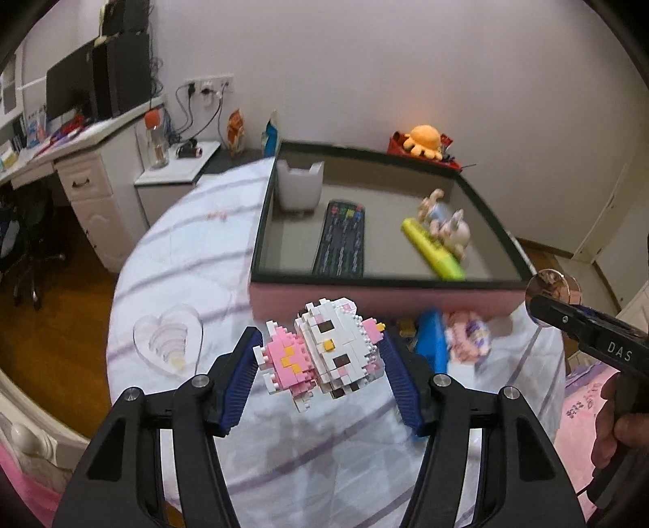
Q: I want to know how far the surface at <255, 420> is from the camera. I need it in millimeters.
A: 141 mm
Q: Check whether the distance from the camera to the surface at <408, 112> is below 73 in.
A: Yes
